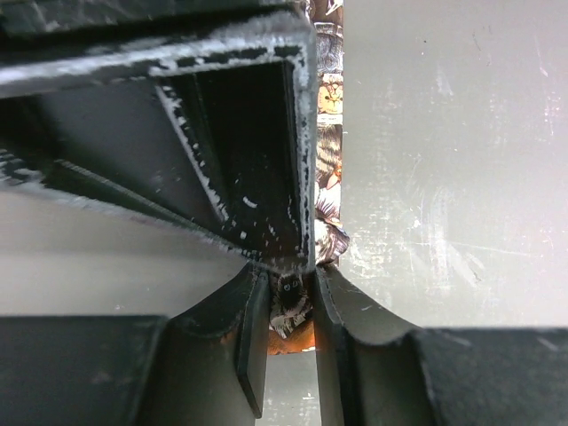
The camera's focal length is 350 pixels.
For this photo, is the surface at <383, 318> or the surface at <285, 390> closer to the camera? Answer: The surface at <383, 318>
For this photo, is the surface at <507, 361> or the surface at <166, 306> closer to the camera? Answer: The surface at <507, 361>
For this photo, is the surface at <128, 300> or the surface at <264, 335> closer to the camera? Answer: The surface at <264, 335>
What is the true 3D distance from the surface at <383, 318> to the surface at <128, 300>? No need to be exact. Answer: Roughly 120 mm
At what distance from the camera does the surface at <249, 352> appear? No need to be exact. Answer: Roughly 66 mm
